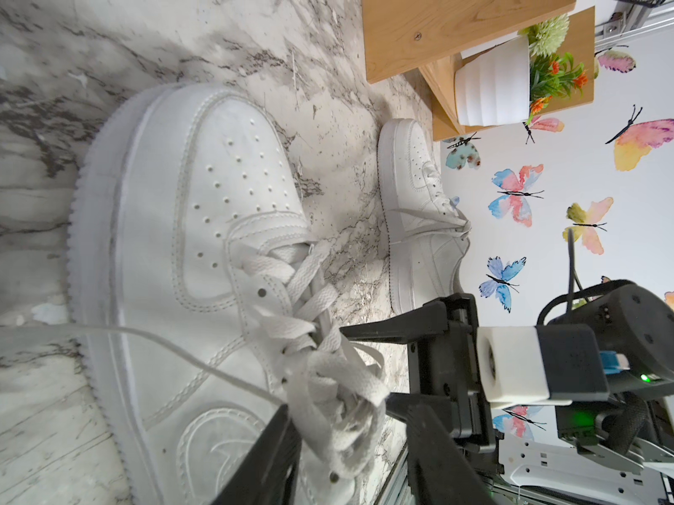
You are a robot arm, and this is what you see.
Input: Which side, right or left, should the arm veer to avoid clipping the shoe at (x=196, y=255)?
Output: right
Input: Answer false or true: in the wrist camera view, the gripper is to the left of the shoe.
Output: false
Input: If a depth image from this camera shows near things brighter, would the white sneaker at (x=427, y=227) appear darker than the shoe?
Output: yes
